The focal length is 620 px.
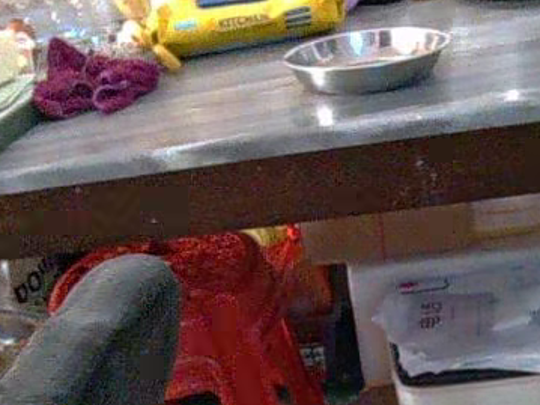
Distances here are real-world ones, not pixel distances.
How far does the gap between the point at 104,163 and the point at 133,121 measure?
0.104 m

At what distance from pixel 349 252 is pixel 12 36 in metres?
0.585

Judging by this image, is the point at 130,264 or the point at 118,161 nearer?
the point at 130,264

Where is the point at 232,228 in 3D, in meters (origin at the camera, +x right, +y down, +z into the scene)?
(-0.032, 0.022, 0.526)

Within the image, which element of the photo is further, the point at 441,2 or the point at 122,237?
the point at 441,2

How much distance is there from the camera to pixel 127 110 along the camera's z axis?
24.65 inches

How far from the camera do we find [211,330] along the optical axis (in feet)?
2.374

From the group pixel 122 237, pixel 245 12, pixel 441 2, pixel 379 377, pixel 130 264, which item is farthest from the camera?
pixel 379 377

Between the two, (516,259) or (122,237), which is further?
(516,259)

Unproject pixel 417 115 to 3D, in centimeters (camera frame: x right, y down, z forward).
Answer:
(11.2, -6.6, 45.9)

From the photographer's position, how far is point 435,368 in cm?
84.0

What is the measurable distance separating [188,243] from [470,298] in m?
0.450

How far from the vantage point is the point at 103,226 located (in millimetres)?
520

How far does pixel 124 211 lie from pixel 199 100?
0.515 ft

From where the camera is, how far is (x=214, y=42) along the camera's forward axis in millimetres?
772

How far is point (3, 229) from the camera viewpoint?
0.530 meters

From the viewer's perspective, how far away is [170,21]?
76.4 cm

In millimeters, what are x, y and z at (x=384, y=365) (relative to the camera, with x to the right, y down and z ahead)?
(207, 296, 1076)

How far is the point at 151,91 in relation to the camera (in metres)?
0.677

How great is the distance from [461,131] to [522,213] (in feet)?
2.096

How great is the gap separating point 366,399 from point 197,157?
807mm

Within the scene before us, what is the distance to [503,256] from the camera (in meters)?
0.985

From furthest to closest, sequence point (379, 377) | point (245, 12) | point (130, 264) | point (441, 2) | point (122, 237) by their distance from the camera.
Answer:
point (379, 377) > point (441, 2) > point (245, 12) > point (122, 237) > point (130, 264)
